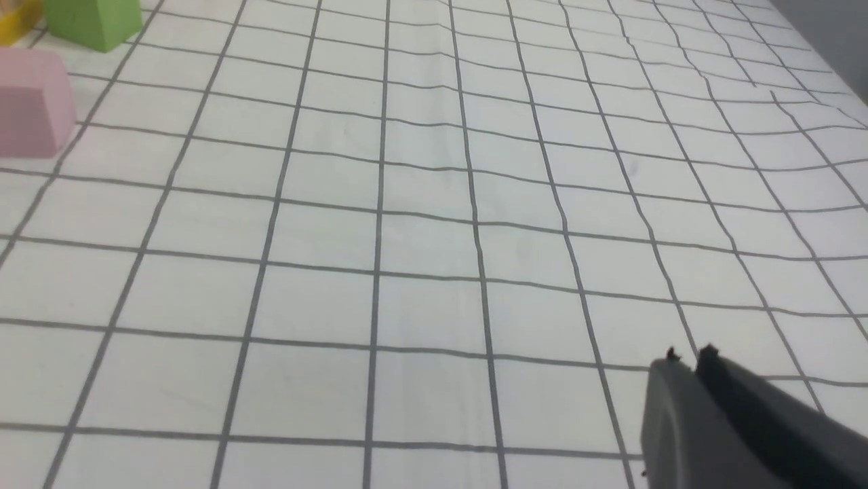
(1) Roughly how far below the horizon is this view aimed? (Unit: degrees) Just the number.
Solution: 44
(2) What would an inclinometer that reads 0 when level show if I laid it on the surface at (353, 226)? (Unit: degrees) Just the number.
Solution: 0
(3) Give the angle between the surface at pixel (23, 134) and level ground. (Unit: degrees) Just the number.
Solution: 88
